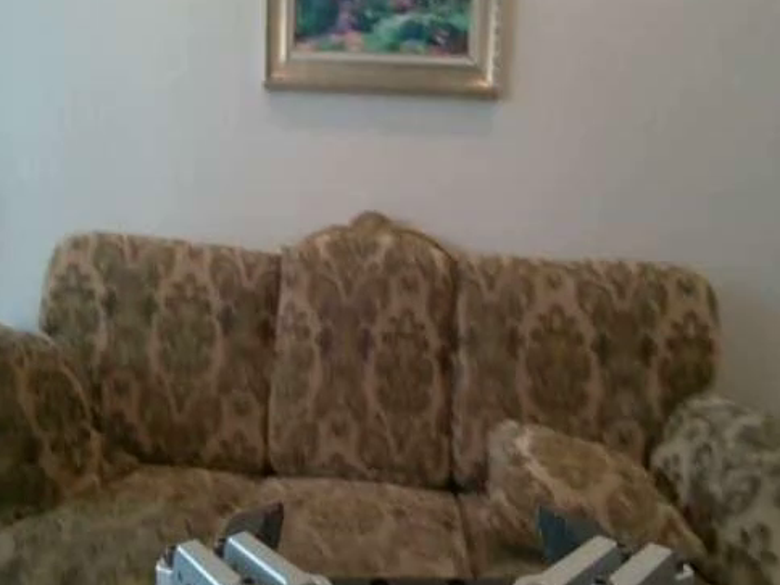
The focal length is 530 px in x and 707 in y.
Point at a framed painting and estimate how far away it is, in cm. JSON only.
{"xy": [397, 23], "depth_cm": 179.4}
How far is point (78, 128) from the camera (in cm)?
190.5
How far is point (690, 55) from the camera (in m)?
1.74
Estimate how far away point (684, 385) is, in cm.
147.6
